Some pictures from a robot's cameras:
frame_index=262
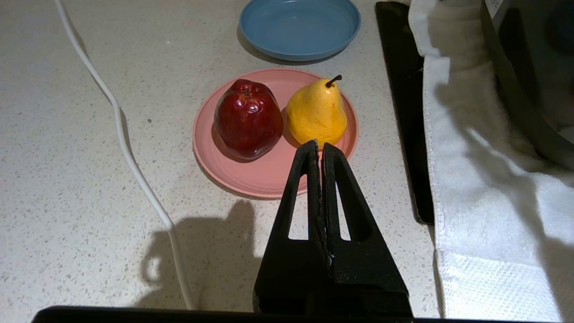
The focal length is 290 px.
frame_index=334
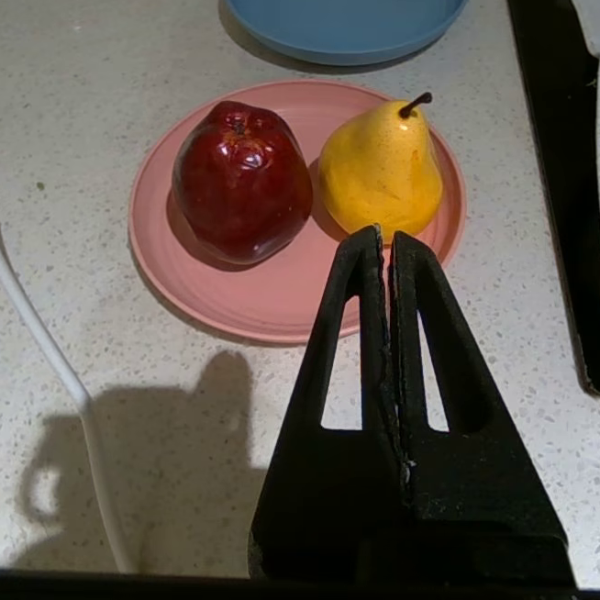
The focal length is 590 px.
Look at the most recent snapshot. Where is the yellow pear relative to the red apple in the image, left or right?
right
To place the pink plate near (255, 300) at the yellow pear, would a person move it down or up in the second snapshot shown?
up
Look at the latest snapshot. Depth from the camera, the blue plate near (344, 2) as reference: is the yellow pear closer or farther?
closer
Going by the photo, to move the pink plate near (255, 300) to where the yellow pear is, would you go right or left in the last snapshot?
right
